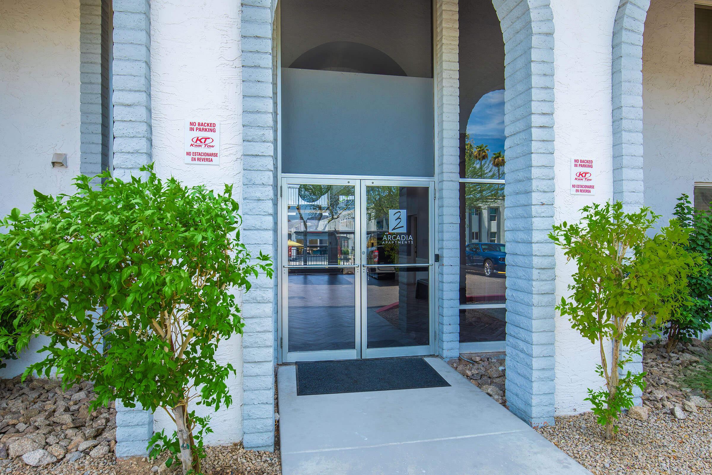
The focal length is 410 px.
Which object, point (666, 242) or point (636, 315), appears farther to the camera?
point (636, 315)

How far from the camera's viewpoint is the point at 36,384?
4.46 meters

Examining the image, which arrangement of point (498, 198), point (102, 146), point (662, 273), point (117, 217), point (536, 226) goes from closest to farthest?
point (117, 217), point (662, 273), point (536, 226), point (102, 146), point (498, 198)

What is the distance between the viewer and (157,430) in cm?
323

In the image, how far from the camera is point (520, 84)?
379 cm

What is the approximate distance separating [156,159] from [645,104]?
22.3 feet

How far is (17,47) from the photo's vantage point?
470 cm

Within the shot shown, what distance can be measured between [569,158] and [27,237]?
3984 millimetres

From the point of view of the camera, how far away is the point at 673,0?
6.36 m

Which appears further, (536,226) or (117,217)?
(536,226)

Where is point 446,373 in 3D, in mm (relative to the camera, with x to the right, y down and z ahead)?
(1072, 1609, 4867)

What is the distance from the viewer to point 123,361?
85.6 inches

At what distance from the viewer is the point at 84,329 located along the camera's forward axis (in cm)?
229

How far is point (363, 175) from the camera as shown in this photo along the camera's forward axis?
5461mm

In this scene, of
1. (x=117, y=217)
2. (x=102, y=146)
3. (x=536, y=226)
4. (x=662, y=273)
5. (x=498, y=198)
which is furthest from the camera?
(x=498, y=198)

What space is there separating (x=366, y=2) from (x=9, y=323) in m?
5.60

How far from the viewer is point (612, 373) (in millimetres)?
3383

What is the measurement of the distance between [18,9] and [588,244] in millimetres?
6413

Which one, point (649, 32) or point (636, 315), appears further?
point (649, 32)

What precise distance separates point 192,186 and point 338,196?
2.42 meters

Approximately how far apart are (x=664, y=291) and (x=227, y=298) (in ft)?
10.3

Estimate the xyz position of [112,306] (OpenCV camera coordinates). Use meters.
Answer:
(-1.24, 0.35, 2.09)

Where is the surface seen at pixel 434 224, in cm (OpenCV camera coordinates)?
(107, -18, 562)
